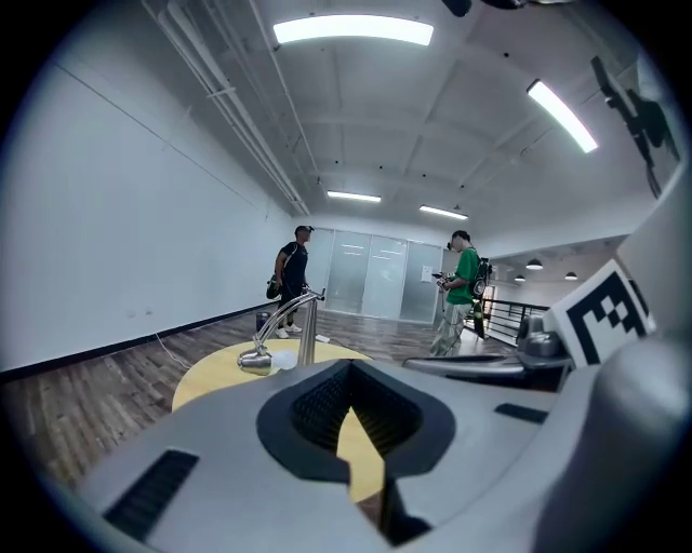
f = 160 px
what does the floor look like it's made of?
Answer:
wood or wood-look planks
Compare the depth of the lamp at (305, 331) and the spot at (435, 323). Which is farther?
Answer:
The spot at (435, 323).
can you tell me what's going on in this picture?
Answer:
it's a fisheye view from a gripper over a round yellow table, with two people standing in a big white room with ceiling lights and a glass partition.
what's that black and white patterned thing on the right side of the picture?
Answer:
it's a square fiducial marker, like an aruco tag.
